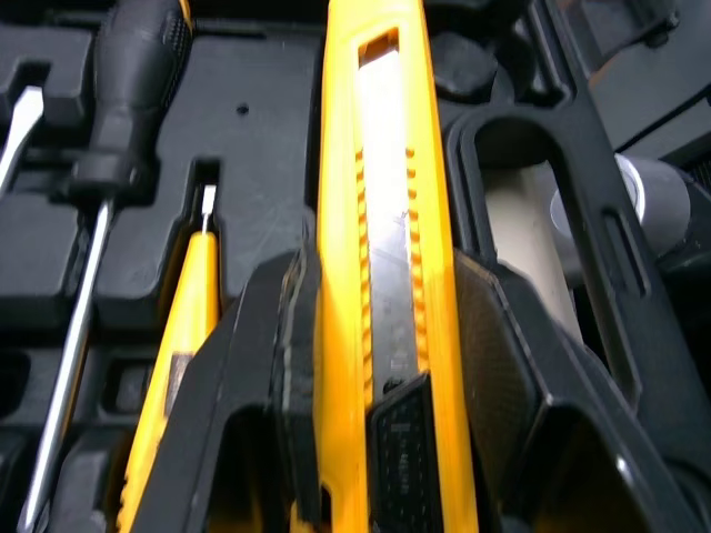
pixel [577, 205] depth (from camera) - 4.4 in
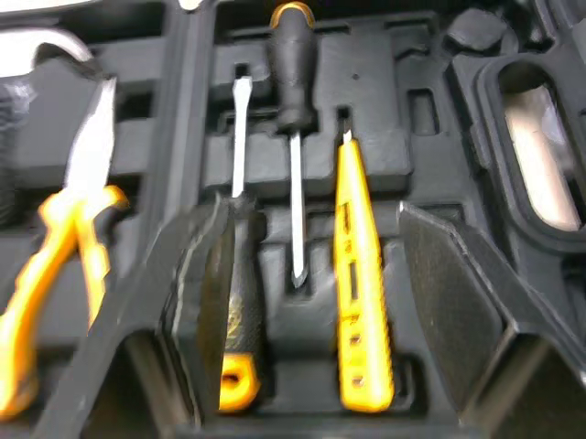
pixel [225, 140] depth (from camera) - 6.6 in
